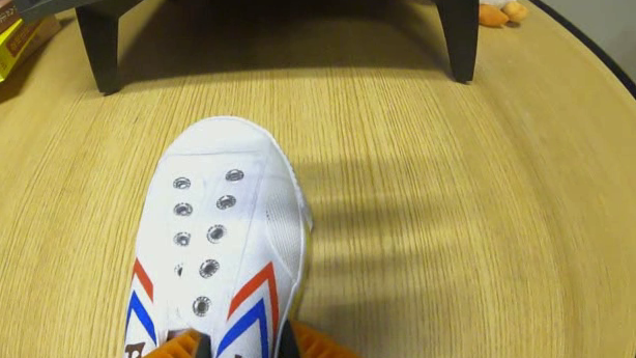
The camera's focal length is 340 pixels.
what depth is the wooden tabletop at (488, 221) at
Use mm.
205
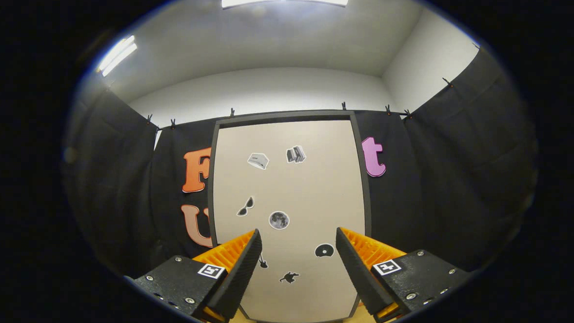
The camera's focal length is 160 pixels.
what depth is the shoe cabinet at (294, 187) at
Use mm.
359
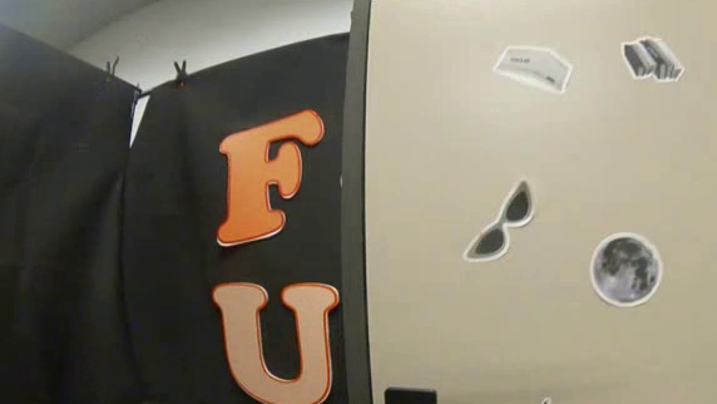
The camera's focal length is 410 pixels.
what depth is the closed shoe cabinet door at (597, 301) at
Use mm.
209
